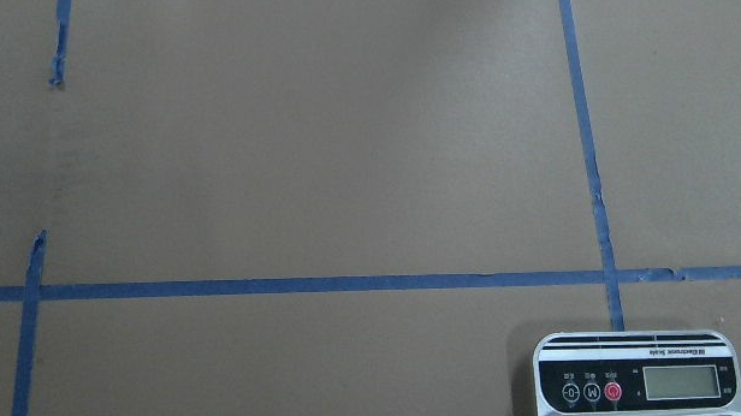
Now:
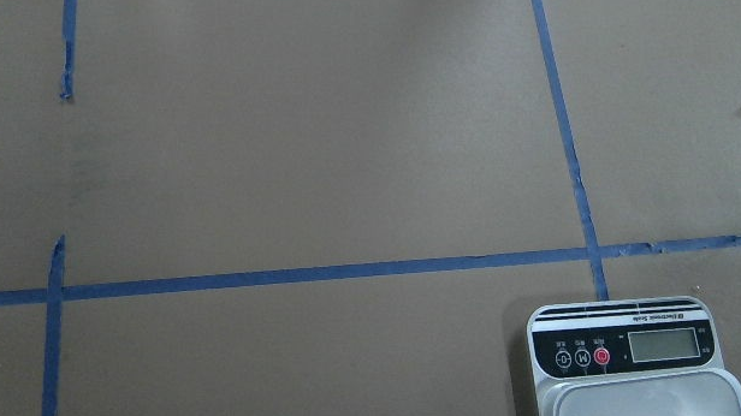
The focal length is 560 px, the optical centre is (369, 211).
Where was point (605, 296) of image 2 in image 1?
[620, 325]
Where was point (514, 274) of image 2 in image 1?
[523, 296]
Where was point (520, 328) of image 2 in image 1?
[526, 356]
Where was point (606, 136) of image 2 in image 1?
[632, 151]
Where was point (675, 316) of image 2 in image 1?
[696, 352]
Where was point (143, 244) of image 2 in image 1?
[128, 244]
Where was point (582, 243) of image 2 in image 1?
[599, 265]
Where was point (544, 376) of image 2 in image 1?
[549, 410]
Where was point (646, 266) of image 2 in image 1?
[667, 294]
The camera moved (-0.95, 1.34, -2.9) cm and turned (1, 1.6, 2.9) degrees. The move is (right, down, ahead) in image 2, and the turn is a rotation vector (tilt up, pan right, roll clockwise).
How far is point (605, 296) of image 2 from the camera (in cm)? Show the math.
In image 1: (620, 325)
Lens distortion: small
Without the rotation = (620, 325) rotated by (-1, -1.6, -2.9) degrees = (608, 321)
Shift in y = 321 − 296 = 25 px
Pixels from centre = 321 − 211 = 110 px
Depth = (focal length × move down − pixels from centre × move ahead) ÷ shift = (560 × 1.34 − 110 × (-2.9)) ÷ 25 = (750.4 − (-319)) ÷ 25 = 1069.4 ÷ 25 = 42.8 cm
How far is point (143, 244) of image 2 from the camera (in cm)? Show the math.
In image 1: (128, 244)
Lens distortion: small
Without the rotation = (128, 244) rotated by (-1, -1.6, -2.9) degrees = (111, 267)
Shift in x = 111 − 143 = -32 px
Pixels from centre = 111 − 369 = -258 px
Depth = (focal length × move right − pixels from centre × move ahead) ÷ shift = (560 × (-0.95) − (-258) × (-2.9)) ÷ (-32) = (-532 − 748.2) ÷ (-32) = -1280.2 ÷ (-32) = 40.0 cm
